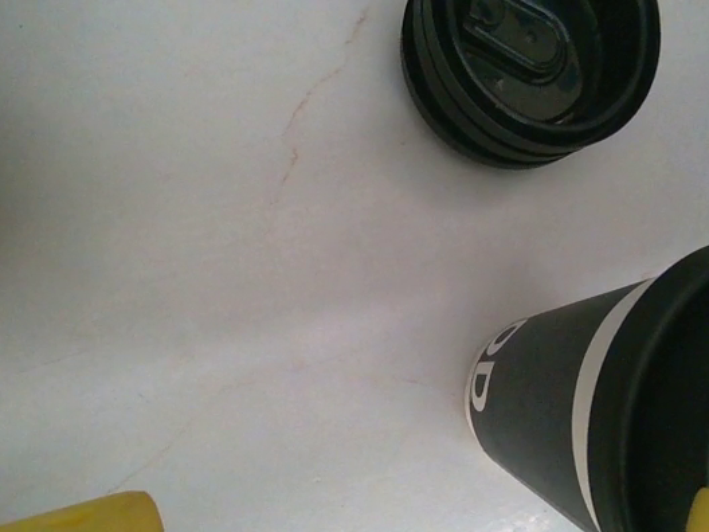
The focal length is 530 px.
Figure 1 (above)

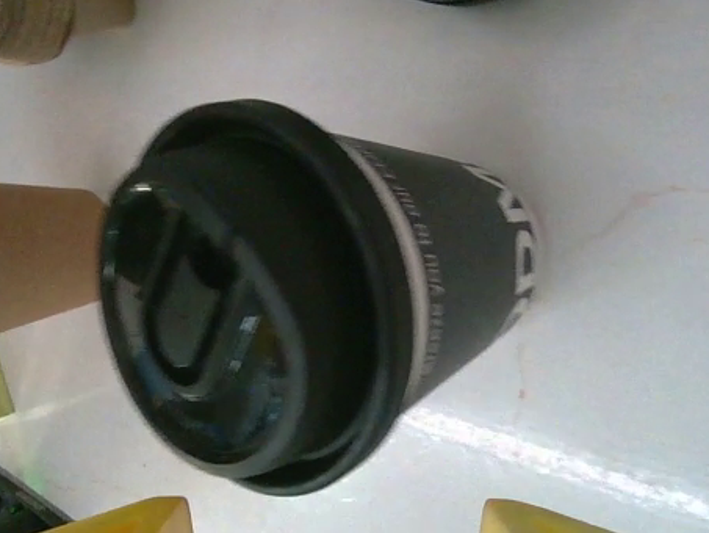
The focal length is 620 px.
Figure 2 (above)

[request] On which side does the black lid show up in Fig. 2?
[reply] left
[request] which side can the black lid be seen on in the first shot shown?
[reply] right
